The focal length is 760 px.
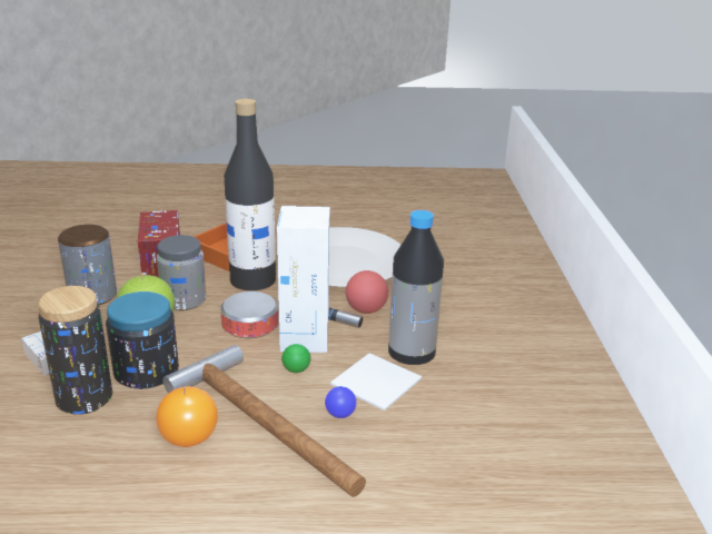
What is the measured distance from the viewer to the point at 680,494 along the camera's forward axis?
2.801 feet

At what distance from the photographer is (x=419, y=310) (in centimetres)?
101.9

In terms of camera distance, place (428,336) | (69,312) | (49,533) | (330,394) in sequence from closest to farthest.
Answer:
(49,533) → (69,312) → (330,394) → (428,336)

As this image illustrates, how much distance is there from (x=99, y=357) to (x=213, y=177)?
800 millimetres

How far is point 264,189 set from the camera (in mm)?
1160

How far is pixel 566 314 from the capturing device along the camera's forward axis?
1.193 meters

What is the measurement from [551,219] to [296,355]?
0.613 metres

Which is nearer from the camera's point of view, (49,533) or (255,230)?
(49,533)

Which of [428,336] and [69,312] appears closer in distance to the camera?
[69,312]

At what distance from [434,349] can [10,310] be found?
2.116 feet

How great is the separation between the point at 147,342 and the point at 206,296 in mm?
245

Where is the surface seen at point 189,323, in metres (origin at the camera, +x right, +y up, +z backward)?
(-0.250, -0.084, -1.141)

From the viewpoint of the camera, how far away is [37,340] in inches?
41.00

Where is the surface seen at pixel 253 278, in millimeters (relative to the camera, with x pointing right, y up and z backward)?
(-165, -19, -1221)

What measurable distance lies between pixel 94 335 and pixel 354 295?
1.286ft

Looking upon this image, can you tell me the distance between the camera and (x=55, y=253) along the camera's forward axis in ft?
4.364

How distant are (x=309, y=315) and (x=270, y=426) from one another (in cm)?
19.3

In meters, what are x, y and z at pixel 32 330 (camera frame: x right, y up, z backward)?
(-0.473, -0.094, -1.111)

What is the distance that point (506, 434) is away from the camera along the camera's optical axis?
936 mm

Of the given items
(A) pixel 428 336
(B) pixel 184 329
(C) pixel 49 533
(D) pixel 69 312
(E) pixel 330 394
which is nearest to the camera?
(C) pixel 49 533

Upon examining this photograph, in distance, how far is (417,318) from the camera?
1.025 m

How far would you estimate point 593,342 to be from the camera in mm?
1125
